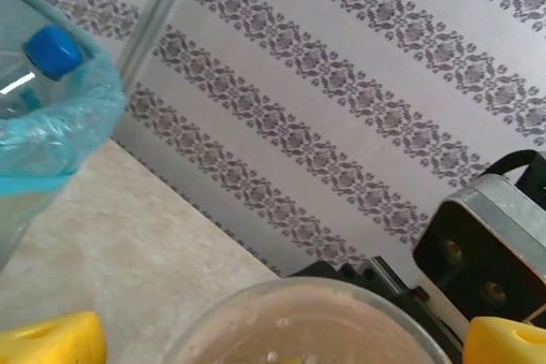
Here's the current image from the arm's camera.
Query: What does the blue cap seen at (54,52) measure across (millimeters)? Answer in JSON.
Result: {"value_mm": 33}
